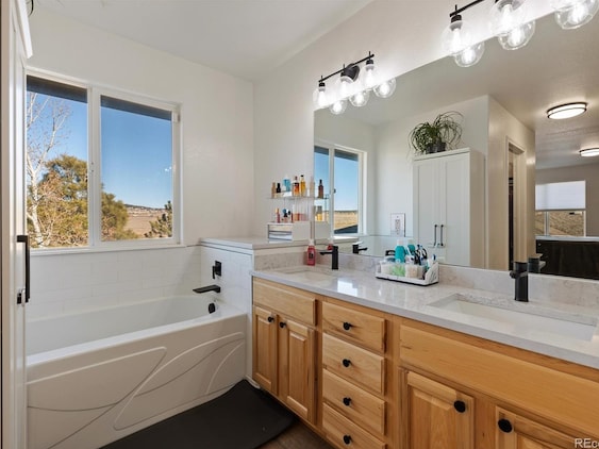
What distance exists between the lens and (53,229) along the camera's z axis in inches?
89.7

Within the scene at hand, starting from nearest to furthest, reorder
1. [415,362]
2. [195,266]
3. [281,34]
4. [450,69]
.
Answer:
1. [415,362]
2. [450,69]
3. [281,34]
4. [195,266]

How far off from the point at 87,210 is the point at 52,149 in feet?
1.63

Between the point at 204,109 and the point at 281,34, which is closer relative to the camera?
the point at 281,34

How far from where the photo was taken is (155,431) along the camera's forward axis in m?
1.77

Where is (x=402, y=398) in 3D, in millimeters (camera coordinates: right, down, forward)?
(417, 702, 1209)

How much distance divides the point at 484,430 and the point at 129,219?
2.74 metres

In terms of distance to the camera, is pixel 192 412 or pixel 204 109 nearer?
pixel 192 412

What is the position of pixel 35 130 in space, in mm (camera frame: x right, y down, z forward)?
(-1921, -686, 2224)

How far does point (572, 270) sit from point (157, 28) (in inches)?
119

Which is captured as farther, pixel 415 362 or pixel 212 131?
pixel 212 131

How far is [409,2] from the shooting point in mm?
1807

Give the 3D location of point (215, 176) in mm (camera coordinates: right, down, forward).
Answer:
(-822, -474, 2965)

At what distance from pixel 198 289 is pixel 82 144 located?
1473mm

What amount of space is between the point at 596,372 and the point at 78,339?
2879 millimetres

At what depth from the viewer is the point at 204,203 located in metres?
2.91

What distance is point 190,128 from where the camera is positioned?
9.26 feet

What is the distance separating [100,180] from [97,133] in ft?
1.24

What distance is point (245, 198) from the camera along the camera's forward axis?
125 inches

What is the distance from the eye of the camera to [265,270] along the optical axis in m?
2.12

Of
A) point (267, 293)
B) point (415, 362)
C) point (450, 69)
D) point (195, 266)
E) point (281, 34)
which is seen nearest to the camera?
point (415, 362)

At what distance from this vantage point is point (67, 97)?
7.78 feet

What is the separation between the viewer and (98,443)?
164 centimetres
